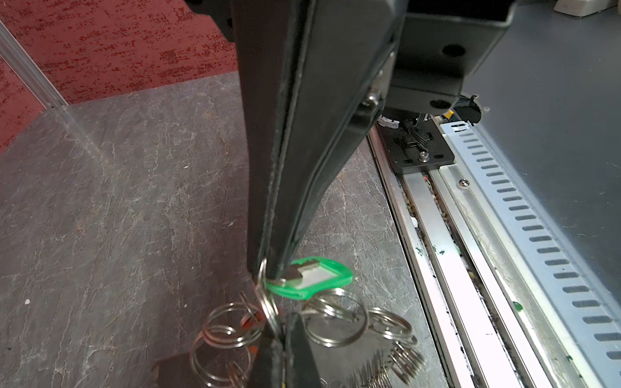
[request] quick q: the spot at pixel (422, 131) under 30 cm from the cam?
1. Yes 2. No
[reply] 2
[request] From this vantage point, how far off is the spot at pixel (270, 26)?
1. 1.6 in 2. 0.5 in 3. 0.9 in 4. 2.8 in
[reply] 4
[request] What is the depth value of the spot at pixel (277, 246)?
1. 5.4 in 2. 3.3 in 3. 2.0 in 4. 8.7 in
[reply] 2
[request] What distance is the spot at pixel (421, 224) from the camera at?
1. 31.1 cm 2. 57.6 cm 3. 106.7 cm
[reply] 1
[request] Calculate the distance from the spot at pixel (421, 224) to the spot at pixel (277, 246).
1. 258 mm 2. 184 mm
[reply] 1
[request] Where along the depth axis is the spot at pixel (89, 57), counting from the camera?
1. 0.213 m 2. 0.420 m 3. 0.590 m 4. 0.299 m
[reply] 3
